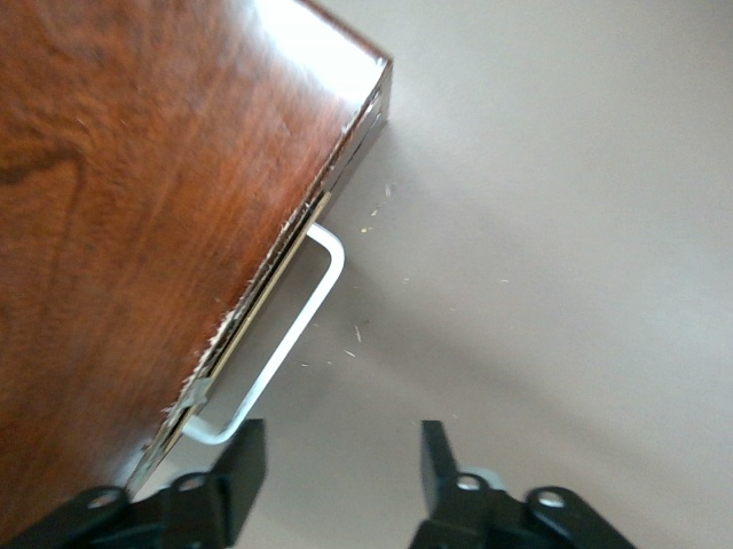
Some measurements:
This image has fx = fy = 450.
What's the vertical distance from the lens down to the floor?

around 41.7 cm

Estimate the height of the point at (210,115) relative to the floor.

around 21.0 cm

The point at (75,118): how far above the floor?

around 21.0 cm

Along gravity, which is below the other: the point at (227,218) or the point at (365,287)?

the point at (365,287)

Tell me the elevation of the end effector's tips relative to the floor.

around 27.0 cm

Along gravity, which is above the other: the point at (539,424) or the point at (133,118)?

the point at (133,118)

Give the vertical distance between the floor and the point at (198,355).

around 21.0 cm

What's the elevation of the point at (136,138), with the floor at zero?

around 21.0 cm

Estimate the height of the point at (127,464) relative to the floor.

around 20.9 cm

